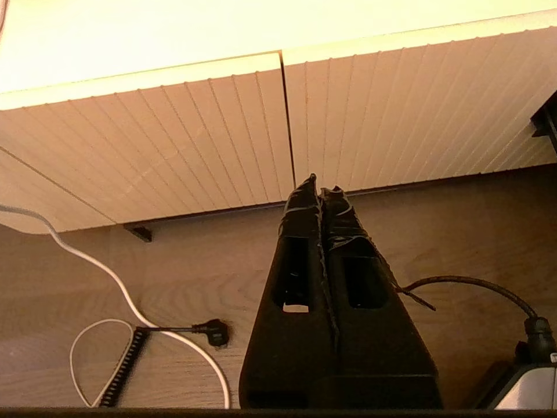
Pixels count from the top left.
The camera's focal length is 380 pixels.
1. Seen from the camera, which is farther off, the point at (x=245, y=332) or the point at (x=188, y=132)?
The point at (x=245, y=332), by depth.
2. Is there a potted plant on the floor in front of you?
No, there isn't.
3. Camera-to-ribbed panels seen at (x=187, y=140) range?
Somewhere near 45.1 centimetres.
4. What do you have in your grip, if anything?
I don't see anything held in the gripper.
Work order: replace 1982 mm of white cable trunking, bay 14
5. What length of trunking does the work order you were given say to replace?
1982 mm
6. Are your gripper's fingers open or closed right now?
The gripper is closed, or very nearly so.
